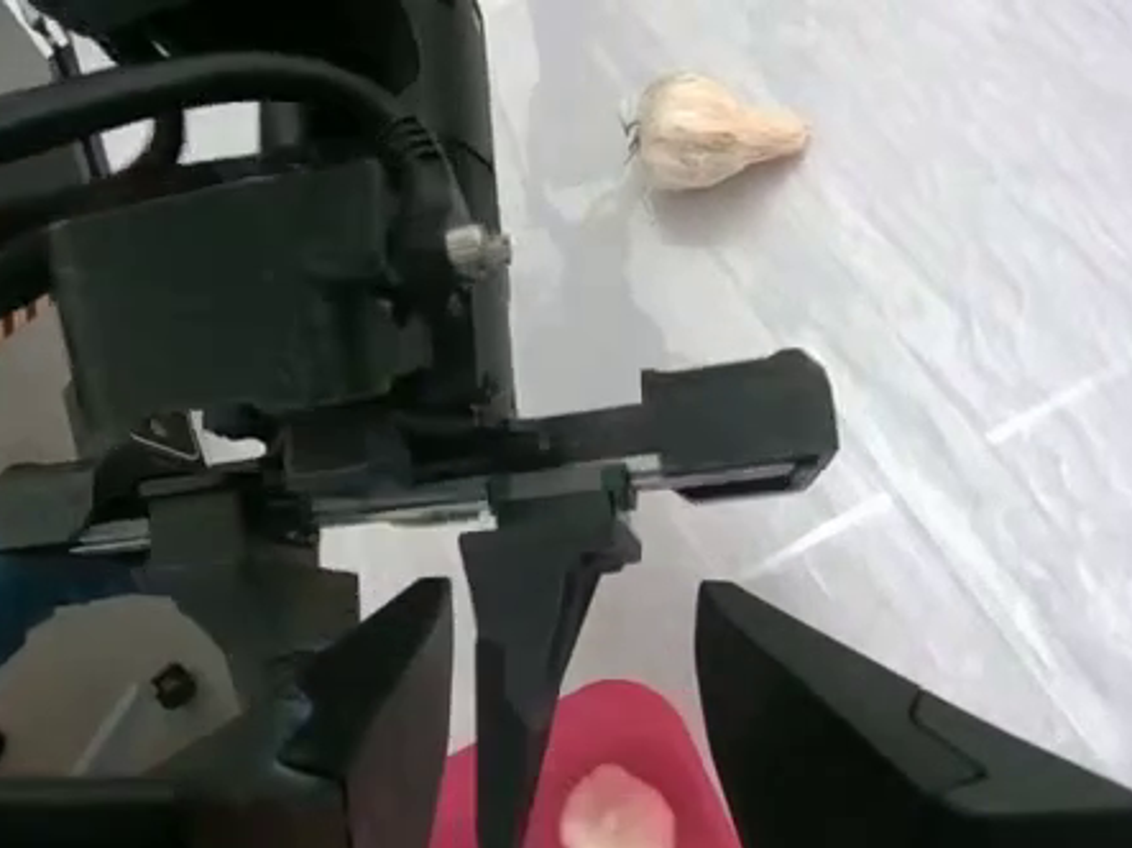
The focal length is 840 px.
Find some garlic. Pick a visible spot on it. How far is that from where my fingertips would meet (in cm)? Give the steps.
Where the fingertips would meet: at (585, 607), depth: about 10.9 cm
Garlic: at (706, 136), depth: about 29.6 cm
Forward = object depth - fingertip depth = 29.6 - 10.9 = 18.7 cm
Right of the fingertips: about 6.1 cm
Down from the fingertips: about -13.6 cm
Straight-line distance = sqrt(forward^2 + right^2 + down^2) = sqrt(18.7^2 + 6.1^2 + (-13.6)^2) = 23.9 cm
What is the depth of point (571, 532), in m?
0.150
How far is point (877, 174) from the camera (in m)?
0.306
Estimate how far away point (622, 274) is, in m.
0.327
